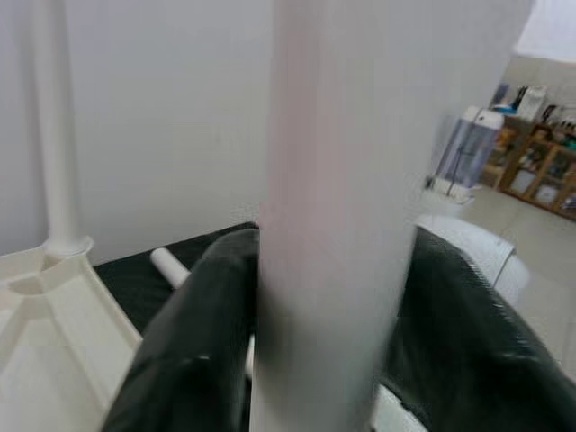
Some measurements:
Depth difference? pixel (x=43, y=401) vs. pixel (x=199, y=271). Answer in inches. 10.9 inches
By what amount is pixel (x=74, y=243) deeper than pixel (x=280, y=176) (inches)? 15.9 inches
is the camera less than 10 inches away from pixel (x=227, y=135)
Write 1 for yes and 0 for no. 0
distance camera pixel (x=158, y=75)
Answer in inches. 20.9 inches
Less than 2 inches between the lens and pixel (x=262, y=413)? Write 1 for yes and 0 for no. 0
